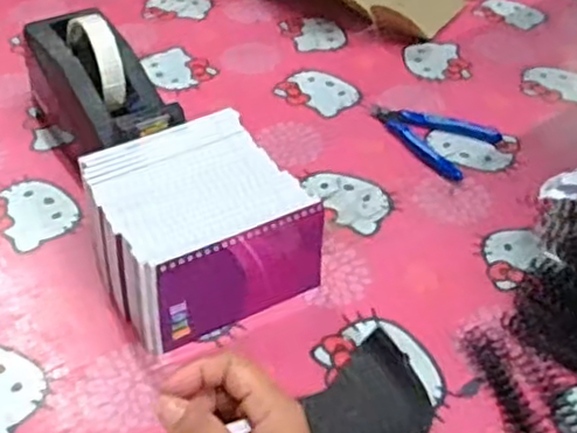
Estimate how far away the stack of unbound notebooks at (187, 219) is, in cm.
54.8
